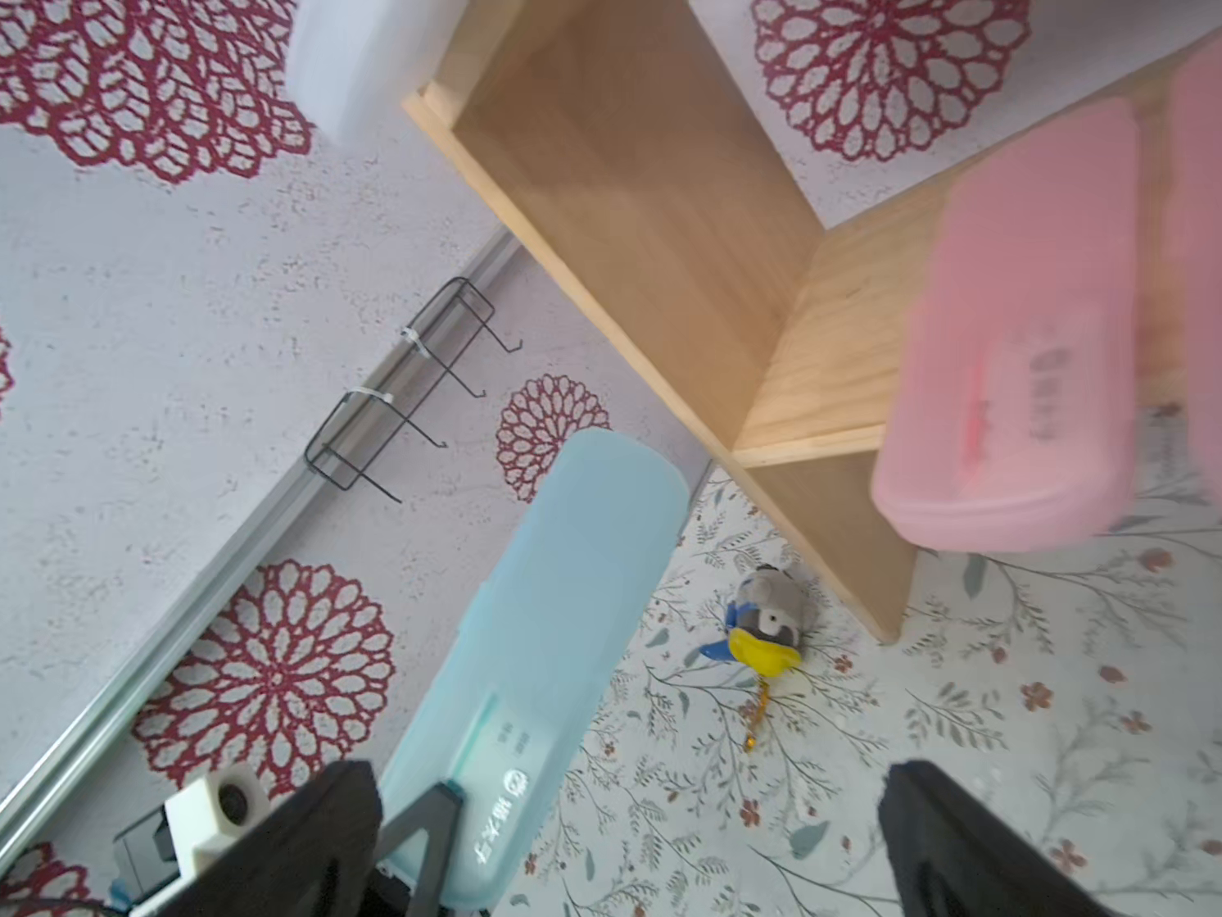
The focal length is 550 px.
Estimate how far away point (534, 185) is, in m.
0.254
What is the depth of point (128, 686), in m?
0.444
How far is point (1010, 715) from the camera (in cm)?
33.7
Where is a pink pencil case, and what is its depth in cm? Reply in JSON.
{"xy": [1005, 459], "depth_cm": 17.5}
